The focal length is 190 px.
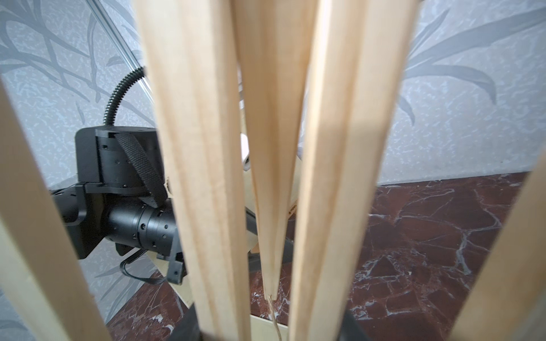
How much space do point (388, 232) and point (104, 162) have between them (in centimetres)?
47.7

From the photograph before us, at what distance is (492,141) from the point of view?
0.40m

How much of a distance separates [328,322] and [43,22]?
1013 millimetres

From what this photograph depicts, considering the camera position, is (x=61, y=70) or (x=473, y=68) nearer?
(x=473, y=68)

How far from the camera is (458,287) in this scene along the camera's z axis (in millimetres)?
277

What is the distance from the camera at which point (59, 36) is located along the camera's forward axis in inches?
24.46

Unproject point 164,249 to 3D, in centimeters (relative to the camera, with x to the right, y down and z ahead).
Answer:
(-10.2, 7.3, 19.2)

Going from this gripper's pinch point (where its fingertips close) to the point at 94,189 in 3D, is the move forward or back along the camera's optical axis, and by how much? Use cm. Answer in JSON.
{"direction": "forward", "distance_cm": 9.1}

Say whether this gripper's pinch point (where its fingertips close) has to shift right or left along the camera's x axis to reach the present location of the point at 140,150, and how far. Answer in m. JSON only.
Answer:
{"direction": "left", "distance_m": 0.118}

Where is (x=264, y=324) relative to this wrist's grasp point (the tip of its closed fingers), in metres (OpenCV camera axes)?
(-0.005, 0.215, 0.264)

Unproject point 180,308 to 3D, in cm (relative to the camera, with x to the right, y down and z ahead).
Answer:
(-22.4, 33.0, 49.8)

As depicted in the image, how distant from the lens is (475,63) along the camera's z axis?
0.36 meters

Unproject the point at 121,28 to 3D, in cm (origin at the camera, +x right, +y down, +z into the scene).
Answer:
(-53.8, -49.5, 71.0)

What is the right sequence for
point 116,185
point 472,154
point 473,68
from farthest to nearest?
point 472,154 > point 473,68 > point 116,185

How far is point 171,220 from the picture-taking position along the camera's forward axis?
19.1cm

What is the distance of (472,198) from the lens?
1.224ft

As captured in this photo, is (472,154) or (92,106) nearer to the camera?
(472,154)

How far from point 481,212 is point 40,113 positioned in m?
1.11

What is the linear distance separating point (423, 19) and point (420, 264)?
1.362 feet

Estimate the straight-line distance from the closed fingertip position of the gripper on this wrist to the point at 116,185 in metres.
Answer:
0.18

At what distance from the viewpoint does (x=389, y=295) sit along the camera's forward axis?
30.7cm

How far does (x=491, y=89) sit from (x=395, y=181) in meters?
0.24

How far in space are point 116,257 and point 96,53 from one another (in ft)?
2.25

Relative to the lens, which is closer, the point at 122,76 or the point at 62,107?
the point at 62,107

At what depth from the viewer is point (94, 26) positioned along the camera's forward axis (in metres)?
0.69

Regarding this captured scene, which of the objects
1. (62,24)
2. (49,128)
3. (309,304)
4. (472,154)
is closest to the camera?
(309,304)

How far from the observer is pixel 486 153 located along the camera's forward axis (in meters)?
0.41
